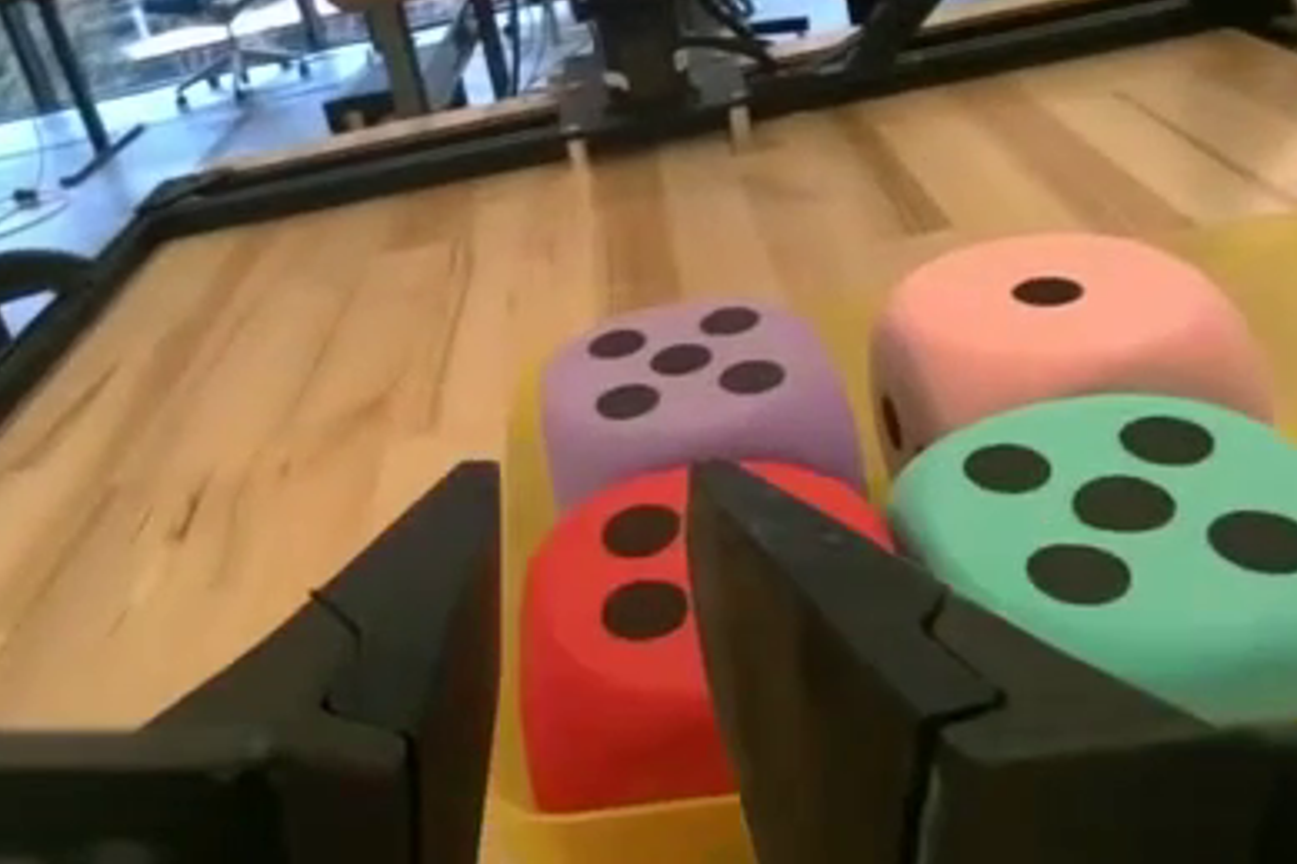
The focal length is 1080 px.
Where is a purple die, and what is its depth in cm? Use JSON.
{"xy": [695, 381], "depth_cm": 28.5}
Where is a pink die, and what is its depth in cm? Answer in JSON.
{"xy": [1058, 315], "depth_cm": 27.4}
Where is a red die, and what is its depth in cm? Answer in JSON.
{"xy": [621, 748], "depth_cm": 19.4}
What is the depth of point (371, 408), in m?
0.487
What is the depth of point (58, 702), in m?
0.357
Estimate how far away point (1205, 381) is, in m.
0.255
